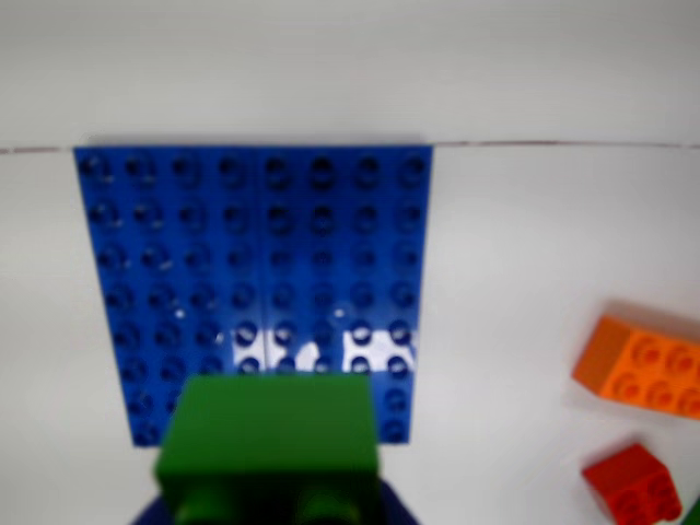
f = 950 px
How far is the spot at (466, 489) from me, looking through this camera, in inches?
14.8
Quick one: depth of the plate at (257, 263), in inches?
12.9
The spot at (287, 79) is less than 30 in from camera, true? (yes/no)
Yes.
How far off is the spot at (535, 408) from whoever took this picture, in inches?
14.4
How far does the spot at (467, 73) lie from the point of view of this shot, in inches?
12.6
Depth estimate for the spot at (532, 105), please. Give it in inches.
12.8
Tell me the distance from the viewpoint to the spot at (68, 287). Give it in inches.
13.4
